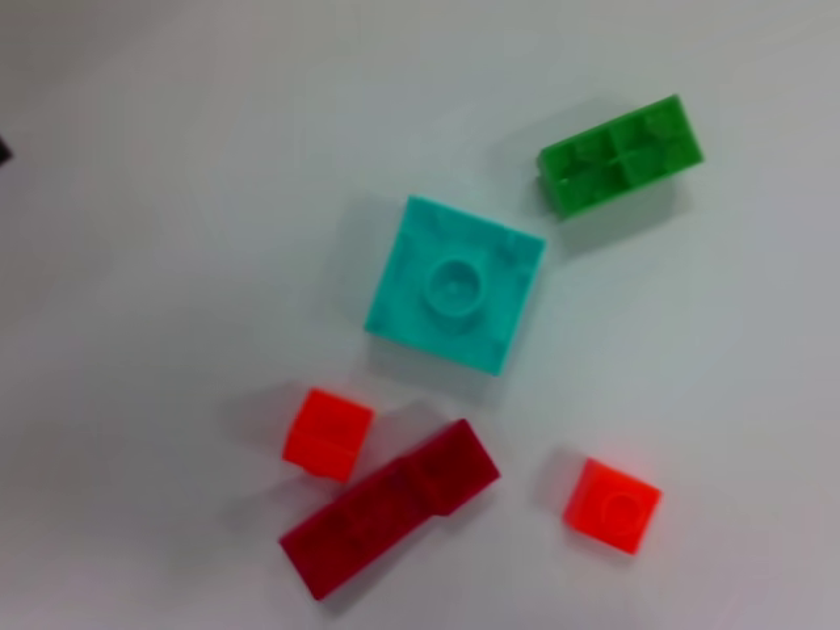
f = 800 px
If the green block at (643, 147) and the teal square block at (460, 274) traded places, would the green block at (643, 147) then be on the left or right of the teal square block at (460, 274) in the photo?
Answer:
Left
A tight bounding box around the teal square block at (460, 274) must grow to also include the green block at (643, 147). Which side edge has to be pushed outward, the right or left one?
Answer:
Right
As a diptych made by cutting this image in two, which panel shows the red block at (610, 508), left or right?
Answer:
Right
For a product photo, which of the red block at (610, 508) or the teal square block at (460, 274) would need the bigger light tent?
Answer:
The teal square block
Which of the teal square block at (460, 274) or the red block at (610, 508) would throw a shadow covering more area if both stood equally far from a single light?
Answer:
The teal square block
